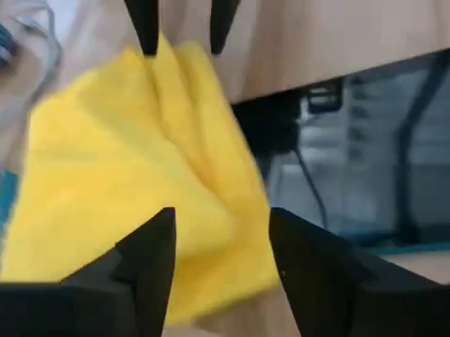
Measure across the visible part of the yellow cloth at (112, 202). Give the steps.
Real size ≈ 16.6 cm
Edges: (4, 247), (246, 148)
Size in the image = √((246 − 4)² + (247 − 148)²) = 261 px
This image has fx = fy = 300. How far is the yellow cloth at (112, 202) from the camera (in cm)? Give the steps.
Depth = focal length × real size ÷ size in the image = 300 × 16.6 ÷ 261 = 19.1 cm
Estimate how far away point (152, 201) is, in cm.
17.3
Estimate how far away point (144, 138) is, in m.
0.20
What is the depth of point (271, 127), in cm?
19.8
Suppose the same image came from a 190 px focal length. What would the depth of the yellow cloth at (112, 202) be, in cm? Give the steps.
Depth = focal length × real size ÷ size in the image = 190 × 16.6 ÷ 261 = 12.1 cm
